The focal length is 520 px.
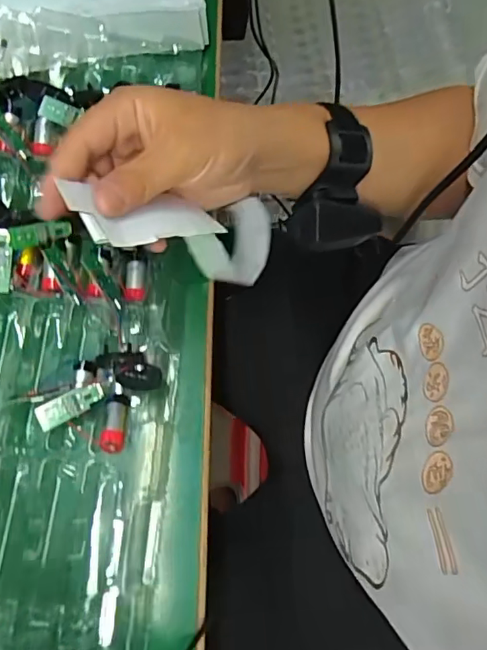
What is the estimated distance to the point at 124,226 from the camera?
0.826ft

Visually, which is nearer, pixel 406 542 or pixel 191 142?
pixel 191 142

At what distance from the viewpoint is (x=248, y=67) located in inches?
29.38

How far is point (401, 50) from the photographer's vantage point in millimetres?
760

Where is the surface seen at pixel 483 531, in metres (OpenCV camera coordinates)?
(0.104, 0.088, 0.241)

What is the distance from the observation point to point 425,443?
11.67 inches

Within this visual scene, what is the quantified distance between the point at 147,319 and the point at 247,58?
522 mm

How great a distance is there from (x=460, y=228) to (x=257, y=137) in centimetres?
12.5

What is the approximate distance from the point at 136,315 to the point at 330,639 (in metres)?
0.341

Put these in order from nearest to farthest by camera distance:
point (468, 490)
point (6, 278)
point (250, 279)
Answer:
1. point (468, 490)
2. point (6, 278)
3. point (250, 279)

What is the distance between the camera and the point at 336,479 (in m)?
0.393

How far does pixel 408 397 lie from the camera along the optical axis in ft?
1.055

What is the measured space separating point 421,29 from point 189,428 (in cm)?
74.0

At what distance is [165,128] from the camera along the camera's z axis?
264mm

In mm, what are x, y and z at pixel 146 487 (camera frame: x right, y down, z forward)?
(-67, 108, 361)

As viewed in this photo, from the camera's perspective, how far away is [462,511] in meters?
0.256

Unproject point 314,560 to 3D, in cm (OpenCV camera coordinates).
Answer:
(6.4, 21.4, 50.5)

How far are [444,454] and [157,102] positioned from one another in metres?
0.238

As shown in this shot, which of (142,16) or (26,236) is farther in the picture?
(142,16)

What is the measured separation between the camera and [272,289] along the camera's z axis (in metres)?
0.531

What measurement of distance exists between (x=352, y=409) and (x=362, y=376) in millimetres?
24

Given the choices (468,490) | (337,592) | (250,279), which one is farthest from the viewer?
(337,592)

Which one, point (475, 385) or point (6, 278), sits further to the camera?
point (6, 278)
